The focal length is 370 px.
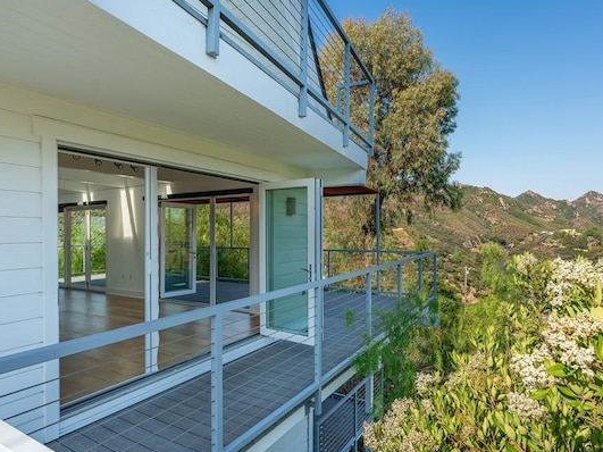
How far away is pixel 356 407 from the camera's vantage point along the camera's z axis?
636cm

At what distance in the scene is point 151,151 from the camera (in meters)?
3.64

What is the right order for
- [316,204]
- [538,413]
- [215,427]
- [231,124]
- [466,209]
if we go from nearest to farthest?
[538,413] < [215,427] < [231,124] < [316,204] < [466,209]

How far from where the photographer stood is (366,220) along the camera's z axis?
1197cm

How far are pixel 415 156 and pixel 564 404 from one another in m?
9.89

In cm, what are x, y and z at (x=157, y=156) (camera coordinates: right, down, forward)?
(-143, -69, 369)

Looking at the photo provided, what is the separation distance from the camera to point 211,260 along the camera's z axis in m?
6.68

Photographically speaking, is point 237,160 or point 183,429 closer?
point 183,429

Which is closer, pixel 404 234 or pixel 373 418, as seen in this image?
pixel 373 418

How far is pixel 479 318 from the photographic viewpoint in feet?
15.4

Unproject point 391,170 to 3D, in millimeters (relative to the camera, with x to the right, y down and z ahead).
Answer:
(2784, -1708, 11327)

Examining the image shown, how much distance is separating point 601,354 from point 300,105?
3.22m

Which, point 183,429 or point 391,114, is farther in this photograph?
point 391,114

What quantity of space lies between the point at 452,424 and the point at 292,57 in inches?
242

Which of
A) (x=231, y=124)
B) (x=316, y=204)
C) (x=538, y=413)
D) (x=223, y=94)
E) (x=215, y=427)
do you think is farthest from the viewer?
(x=316, y=204)

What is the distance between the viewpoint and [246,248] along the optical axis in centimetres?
948

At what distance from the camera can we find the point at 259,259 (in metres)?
5.38

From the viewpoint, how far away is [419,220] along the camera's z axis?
12.1m

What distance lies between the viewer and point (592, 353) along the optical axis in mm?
1135

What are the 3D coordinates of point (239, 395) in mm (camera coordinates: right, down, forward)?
(-577, 1572, 3391)

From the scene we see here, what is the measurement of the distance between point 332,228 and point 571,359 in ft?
37.4

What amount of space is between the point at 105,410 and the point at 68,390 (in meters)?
0.65

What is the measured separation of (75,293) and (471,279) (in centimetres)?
927
